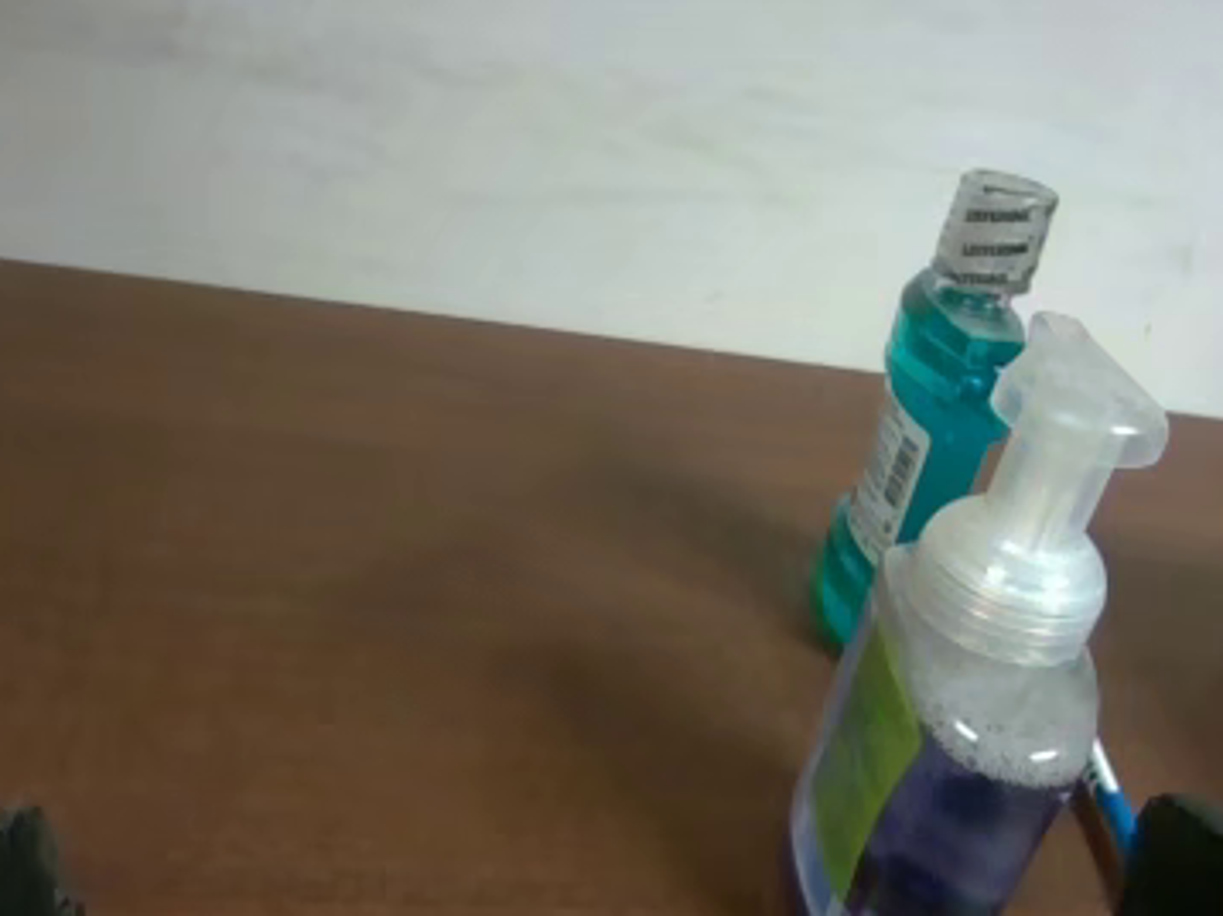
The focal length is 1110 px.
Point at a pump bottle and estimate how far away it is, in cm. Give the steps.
Pixel: (965, 719)
Opposite edges: (860, 630), (1097, 726)
Size in the image = √((1097 - 860)² + (726 - 630)²) = 256 px
Actual size ≈ 5.7 cm
Distance from the camera = focal length · actual size / size in the image = 1110 · 5.7 / 256 = 24.7 cm
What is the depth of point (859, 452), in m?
0.562
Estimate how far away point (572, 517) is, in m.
0.466
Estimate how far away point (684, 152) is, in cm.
58.4
